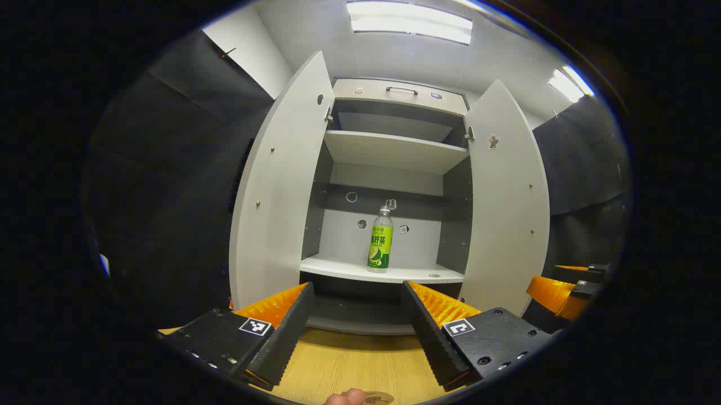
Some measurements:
real distance the surface at (x=476, y=212) to the bottle @ (x=381, y=240): 11.1 inches.
viewer distance to the surface at (x=231, y=269): 6.8 inches.
the bottle @ (x=381, y=240) range from camera: 18.5 inches.
depth of the surface at (x=482, y=280): 12.8 inches.
distance between the surface at (x=245, y=244) and the surface at (x=406, y=134): 28.8 inches.
farthest of the surface at (x=245, y=244) and the cabinet @ (x=394, y=149): The cabinet @ (x=394, y=149).
